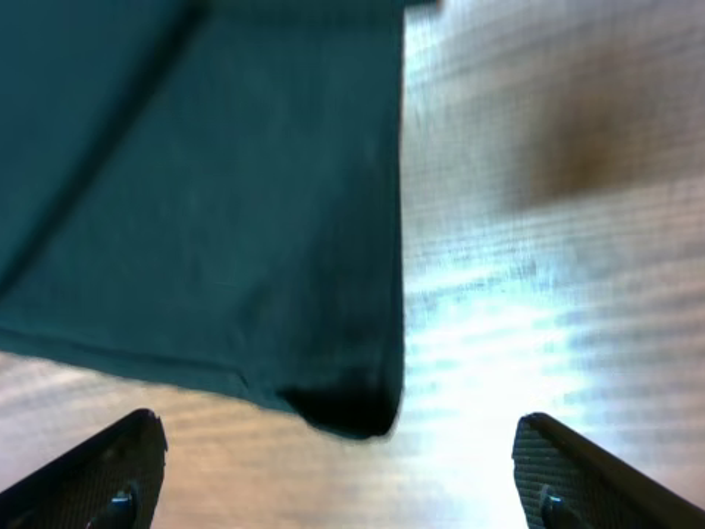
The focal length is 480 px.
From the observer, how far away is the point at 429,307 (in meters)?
0.151

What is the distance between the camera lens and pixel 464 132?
12.5cm

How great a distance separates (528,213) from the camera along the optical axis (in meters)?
0.131

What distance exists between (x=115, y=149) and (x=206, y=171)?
33 millimetres

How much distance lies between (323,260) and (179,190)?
52 millimetres

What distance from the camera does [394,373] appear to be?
166 millimetres

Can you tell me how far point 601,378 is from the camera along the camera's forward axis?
0.147 metres

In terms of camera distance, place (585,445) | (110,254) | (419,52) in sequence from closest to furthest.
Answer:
(585,445) < (419,52) < (110,254)

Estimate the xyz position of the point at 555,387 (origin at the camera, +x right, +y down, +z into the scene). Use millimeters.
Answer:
(64, 39, 153)

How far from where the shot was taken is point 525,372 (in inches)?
6.02

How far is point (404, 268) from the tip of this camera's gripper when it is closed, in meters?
0.065

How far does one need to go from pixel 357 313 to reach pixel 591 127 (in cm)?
8.5

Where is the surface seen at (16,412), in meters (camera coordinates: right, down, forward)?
(-0.175, 0.077, 0.242)

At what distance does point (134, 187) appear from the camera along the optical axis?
155mm

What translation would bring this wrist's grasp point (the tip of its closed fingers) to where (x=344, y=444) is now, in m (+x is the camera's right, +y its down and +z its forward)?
(0.000, 0.037, 0.094)

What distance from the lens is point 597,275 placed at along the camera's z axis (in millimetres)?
133

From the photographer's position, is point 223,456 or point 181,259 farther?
point 223,456

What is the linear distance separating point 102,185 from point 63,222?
2.6 centimetres

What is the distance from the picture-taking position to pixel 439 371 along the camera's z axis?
0.529 ft

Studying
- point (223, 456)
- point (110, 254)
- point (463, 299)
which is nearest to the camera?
point (463, 299)

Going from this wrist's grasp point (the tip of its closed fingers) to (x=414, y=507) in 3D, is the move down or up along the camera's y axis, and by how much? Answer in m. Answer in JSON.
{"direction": "down", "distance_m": 0.065}

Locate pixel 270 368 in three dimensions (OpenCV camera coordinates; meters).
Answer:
(-0.030, 0.039, 0.177)

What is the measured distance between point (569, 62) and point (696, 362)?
0.092m

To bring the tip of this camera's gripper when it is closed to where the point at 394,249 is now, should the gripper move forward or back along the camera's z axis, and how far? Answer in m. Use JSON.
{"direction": "forward", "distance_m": 0.051}

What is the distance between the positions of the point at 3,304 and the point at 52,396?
5.5 centimetres

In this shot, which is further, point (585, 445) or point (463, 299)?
point (463, 299)
